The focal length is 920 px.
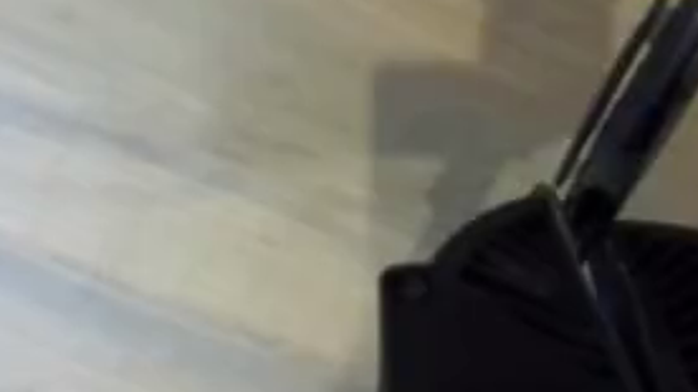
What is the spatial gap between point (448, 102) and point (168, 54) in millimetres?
69

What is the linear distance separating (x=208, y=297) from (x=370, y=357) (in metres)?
0.05

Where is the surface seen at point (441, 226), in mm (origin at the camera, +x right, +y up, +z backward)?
(24, -8, -242)

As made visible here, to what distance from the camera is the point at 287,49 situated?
0.22m

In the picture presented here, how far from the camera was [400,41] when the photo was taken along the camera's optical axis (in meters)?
0.22

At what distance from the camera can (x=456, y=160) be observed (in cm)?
23.2

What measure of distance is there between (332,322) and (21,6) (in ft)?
0.38

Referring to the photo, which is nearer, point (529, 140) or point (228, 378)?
point (529, 140)

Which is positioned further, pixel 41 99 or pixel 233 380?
pixel 233 380

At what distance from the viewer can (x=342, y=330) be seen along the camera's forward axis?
0.26 meters

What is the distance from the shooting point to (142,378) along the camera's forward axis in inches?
10.57

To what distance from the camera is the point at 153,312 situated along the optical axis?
10.15 inches

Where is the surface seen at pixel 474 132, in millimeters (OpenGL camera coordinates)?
(31, 16, -229)

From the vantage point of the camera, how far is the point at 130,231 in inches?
9.66

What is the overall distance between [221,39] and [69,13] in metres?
0.04

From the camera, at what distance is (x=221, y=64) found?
223mm

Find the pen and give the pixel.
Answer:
[653, 89]

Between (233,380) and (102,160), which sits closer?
(102,160)
